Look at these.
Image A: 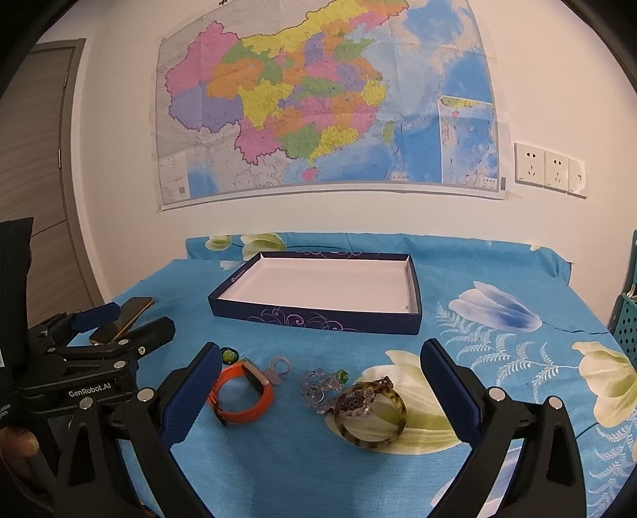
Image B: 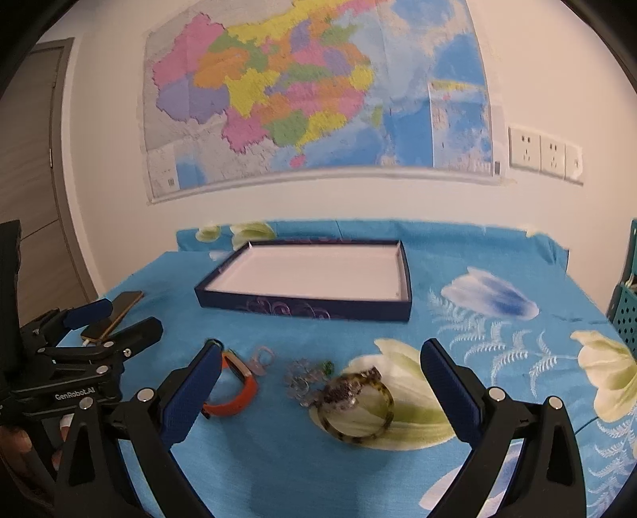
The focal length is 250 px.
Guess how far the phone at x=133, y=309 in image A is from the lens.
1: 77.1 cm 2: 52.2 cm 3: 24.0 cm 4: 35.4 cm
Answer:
4
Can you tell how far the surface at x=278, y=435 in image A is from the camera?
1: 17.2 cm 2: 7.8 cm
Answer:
1
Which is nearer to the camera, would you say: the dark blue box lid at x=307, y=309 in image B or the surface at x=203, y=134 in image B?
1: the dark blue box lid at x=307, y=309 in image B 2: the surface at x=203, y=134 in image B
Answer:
1
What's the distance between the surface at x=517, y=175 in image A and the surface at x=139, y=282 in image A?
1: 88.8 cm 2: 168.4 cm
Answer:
1
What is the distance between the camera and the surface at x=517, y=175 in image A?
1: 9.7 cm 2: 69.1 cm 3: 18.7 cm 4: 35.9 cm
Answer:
4
